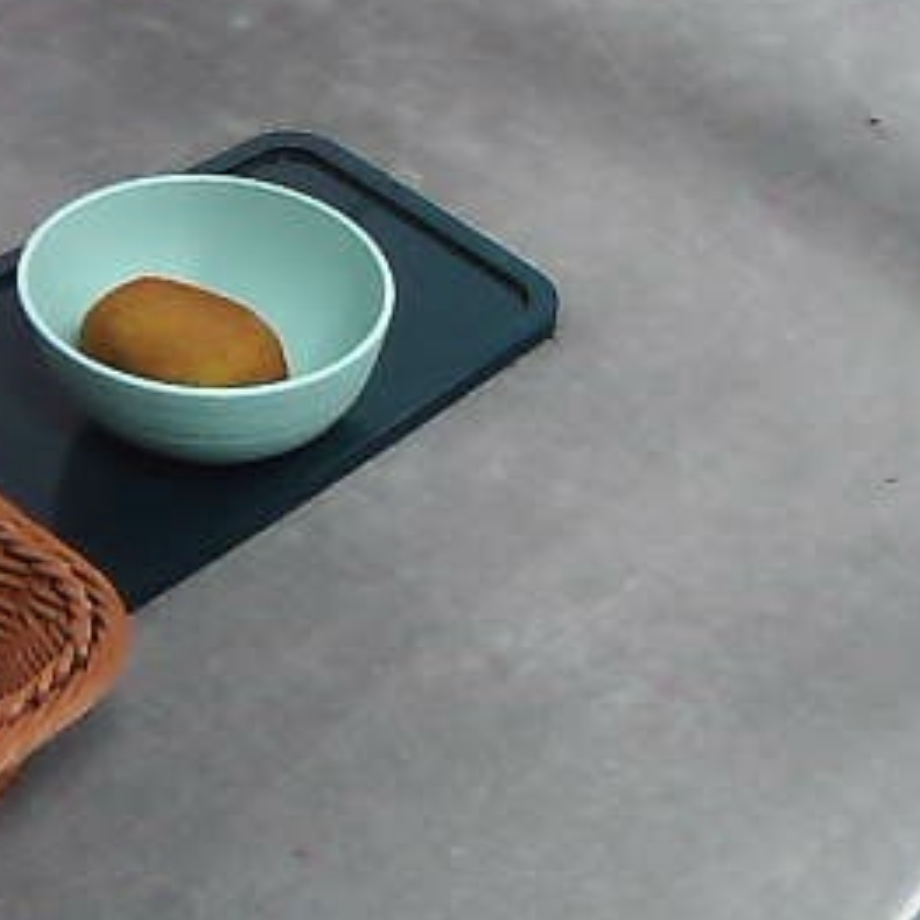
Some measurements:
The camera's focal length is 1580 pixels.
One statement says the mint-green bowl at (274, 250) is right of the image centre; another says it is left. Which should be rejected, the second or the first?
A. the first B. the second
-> A. the first
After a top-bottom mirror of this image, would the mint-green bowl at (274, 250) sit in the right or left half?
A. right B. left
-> B. left
